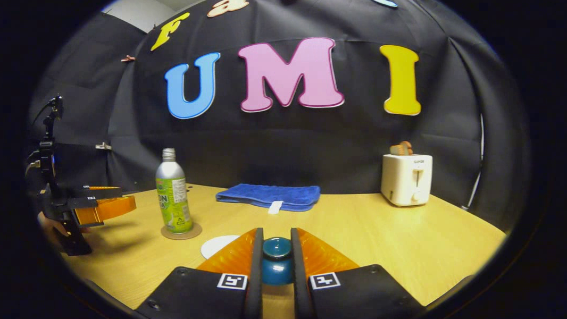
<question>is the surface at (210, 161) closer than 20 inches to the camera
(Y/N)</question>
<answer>N</answer>
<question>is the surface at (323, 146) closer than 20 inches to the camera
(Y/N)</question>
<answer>N</answer>
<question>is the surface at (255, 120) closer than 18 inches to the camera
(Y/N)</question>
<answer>N</answer>
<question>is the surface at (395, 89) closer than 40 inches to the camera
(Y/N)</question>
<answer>Y</answer>
